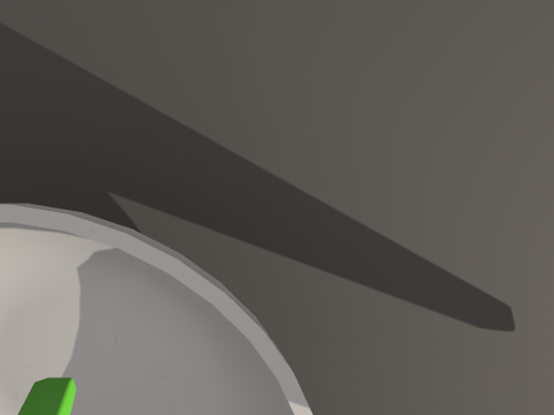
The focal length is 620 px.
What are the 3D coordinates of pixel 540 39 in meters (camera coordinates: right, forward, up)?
(0.046, 0.108, 0.029)

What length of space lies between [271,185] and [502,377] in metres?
0.066

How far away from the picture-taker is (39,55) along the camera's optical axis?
11.6 centimetres

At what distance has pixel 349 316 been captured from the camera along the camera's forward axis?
132mm

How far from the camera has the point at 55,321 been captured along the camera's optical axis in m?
0.134

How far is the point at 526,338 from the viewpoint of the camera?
5.17 inches

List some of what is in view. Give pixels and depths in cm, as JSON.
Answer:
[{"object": "bowl", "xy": [74, 319], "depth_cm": 13.3}]

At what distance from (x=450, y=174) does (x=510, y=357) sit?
0.044m

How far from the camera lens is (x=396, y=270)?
12.7cm

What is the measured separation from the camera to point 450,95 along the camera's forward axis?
0.113 m

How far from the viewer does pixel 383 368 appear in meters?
0.137

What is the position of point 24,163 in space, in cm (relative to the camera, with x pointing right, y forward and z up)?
(-5.0, 12.4, 0.9)

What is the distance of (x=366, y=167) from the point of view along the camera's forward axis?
0.119 metres

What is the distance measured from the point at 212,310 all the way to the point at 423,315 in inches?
1.75

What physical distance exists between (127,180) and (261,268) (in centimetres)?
3.3
